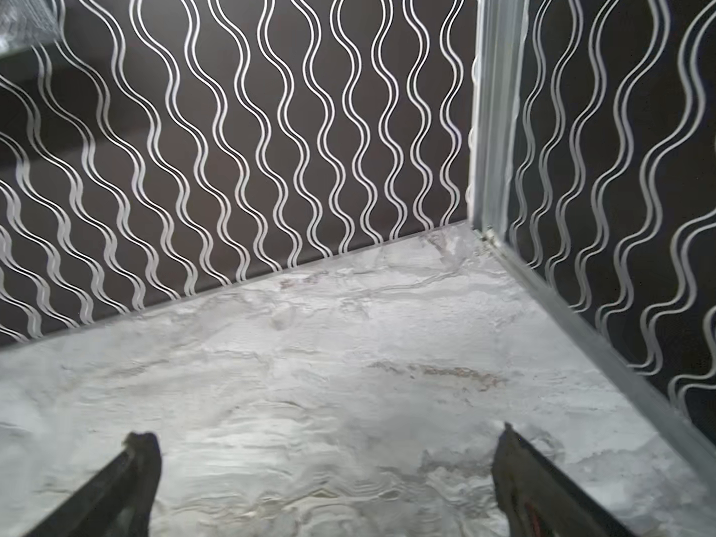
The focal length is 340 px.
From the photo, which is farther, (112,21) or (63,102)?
(63,102)

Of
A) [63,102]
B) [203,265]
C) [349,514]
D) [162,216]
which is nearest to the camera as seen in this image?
[349,514]

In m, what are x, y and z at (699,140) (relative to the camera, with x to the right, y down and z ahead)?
(0.234, -0.083, 0.250)

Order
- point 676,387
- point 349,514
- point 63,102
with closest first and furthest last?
1. point 349,514
2. point 676,387
3. point 63,102

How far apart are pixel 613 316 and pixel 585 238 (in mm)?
79

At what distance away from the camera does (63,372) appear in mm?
401

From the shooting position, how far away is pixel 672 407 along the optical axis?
0.330m

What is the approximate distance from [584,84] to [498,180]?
17.0 cm

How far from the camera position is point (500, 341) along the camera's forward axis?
0.348 meters

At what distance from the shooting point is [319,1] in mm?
364

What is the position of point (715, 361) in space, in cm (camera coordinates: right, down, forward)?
(27.3, 6.6, 28.2)

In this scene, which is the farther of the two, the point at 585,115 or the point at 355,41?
the point at 355,41

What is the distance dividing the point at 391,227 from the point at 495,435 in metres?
0.312

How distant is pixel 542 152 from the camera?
0.408m

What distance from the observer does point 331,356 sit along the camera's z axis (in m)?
0.363

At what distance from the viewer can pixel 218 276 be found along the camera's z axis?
1.651ft

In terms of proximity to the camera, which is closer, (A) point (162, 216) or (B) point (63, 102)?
(B) point (63, 102)

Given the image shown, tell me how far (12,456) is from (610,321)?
63.7 cm

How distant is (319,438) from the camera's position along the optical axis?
29.7 centimetres

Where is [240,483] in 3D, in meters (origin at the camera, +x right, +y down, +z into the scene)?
(-0.099, 0.167, 0.277)

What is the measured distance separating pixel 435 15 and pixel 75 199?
495mm

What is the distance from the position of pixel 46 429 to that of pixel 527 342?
20.09 inches

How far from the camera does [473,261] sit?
1.449 ft
